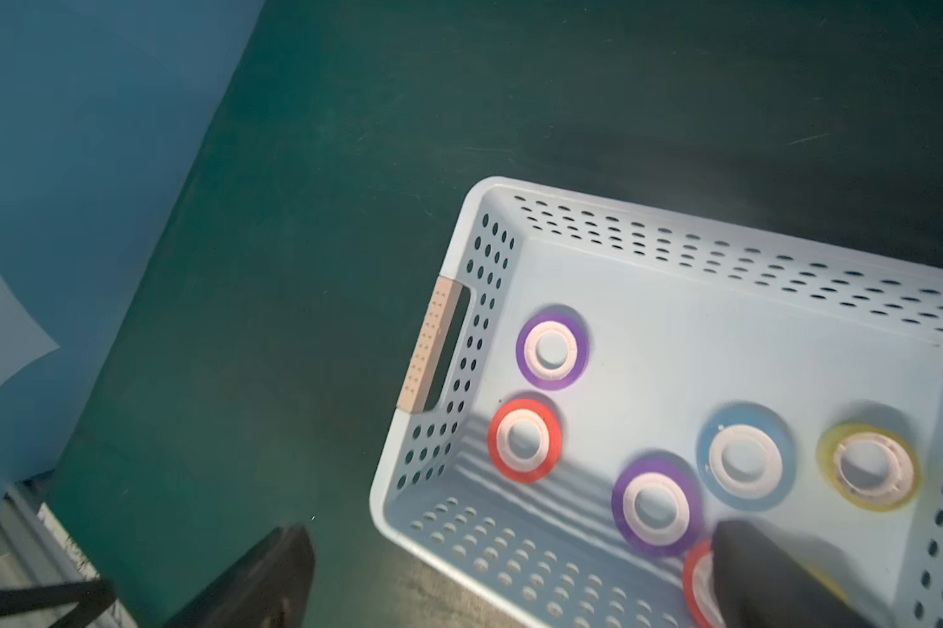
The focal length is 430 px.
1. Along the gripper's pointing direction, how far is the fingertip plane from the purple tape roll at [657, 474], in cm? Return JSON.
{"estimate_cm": 14.5}
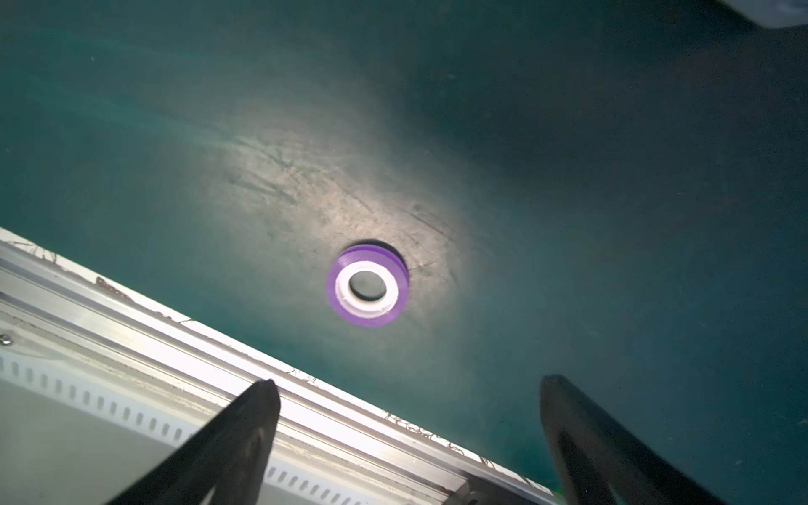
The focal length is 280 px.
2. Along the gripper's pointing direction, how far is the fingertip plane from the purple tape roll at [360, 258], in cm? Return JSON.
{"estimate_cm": 8.9}
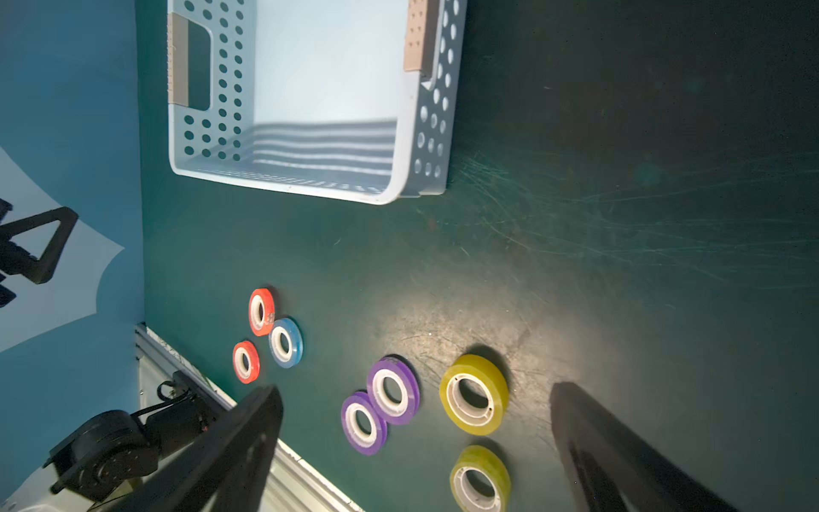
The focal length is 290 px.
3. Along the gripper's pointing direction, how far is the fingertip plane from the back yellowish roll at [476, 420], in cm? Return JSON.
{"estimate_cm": 7.8}
